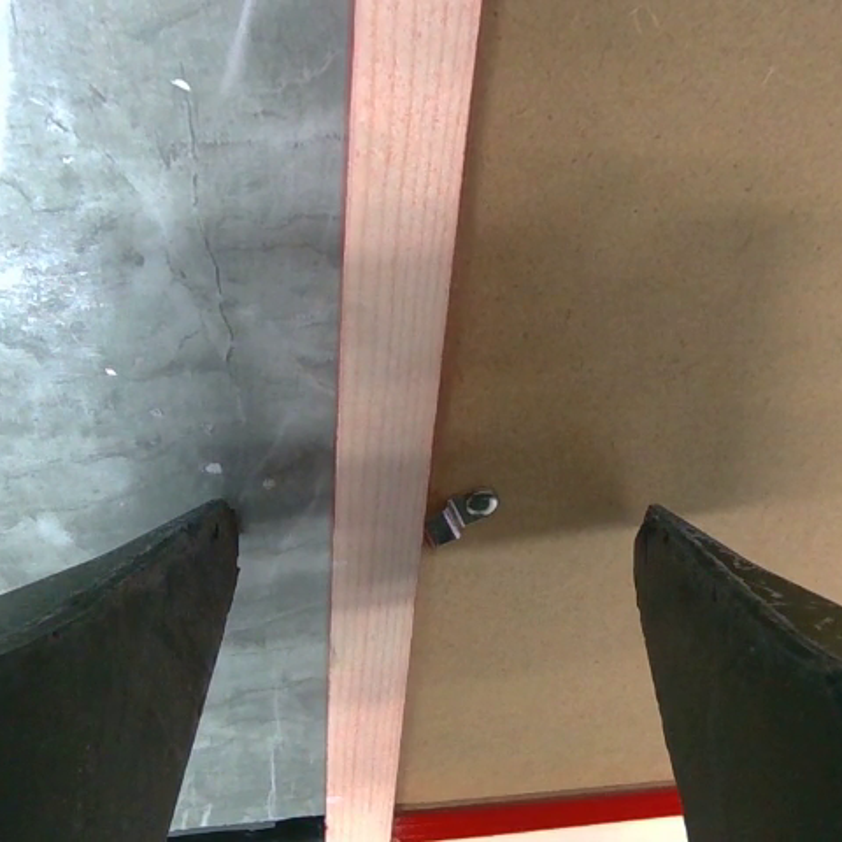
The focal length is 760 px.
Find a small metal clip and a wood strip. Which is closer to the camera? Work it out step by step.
Small metal clip: at (469, 507), depth ≈ 15.6 cm
Wood strip: at (413, 34), depth ≈ 10.9 cm
Comparison: 10.9 < 15.6
Answer: wood strip
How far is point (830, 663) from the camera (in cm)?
7.3
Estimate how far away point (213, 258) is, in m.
0.12
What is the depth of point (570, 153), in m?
0.12
